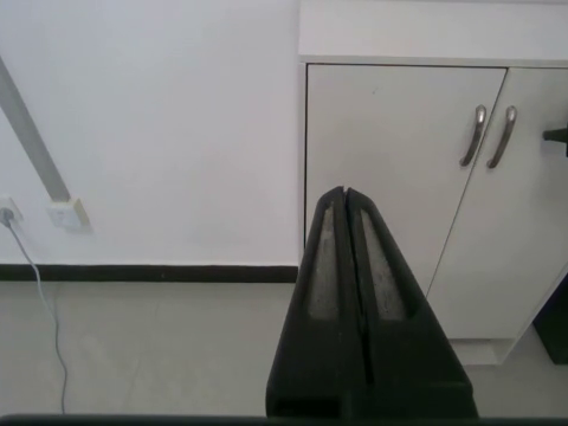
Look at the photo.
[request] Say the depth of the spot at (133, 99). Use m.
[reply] Depth: 0.744 m.
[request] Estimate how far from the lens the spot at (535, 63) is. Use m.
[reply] Maybe 0.410 m.
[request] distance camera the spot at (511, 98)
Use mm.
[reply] The spot at (511, 98) sits about 439 mm away.
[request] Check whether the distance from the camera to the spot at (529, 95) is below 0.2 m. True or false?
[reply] False.
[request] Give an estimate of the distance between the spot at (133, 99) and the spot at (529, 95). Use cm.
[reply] The distance is about 65.4 cm.
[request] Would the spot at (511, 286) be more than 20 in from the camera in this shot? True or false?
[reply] True.
